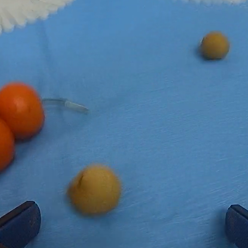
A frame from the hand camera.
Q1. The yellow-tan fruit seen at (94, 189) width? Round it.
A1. 3 cm

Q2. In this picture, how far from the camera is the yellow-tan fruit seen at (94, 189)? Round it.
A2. 14 cm

